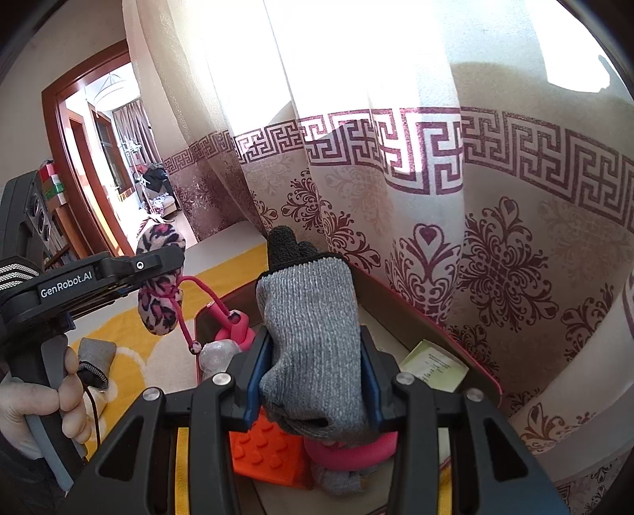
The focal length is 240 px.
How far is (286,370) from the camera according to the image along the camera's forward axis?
0.083 metres

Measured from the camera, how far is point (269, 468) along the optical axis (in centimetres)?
10.7

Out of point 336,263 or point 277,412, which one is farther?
point 336,263

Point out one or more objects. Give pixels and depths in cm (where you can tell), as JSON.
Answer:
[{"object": "grey glove", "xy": [92, 358]}, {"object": "red-rimmed container", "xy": [411, 319], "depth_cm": 18.5}, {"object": "doorway", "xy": [103, 158]}, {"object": "clear plastic wad", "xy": [218, 356]}, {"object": "patterned curtain", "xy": [475, 258], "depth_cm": 20.4}, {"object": "orange studded block", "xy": [265, 452], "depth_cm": 11.7}]

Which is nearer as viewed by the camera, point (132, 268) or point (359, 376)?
point (359, 376)

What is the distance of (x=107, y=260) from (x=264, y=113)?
312 mm

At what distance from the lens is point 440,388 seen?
5.02 inches

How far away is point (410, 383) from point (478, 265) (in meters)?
0.194

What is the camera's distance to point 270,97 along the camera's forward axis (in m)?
0.289

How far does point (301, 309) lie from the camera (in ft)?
0.334

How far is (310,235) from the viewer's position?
432 millimetres

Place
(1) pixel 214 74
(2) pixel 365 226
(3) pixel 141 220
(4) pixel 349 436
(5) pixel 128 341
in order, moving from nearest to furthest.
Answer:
(4) pixel 349 436 → (2) pixel 365 226 → (1) pixel 214 74 → (5) pixel 128 341 → (3) pixel 141 220

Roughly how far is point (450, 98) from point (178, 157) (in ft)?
2.211

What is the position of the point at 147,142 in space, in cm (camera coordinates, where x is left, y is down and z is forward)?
(297.9, -232.4, 318.5)

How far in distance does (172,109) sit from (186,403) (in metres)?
0.695

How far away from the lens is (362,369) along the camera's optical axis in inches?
3.44

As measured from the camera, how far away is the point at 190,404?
2.58 inches

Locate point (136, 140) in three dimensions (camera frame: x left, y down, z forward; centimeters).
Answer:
(319.5, -237.5, 309.4)
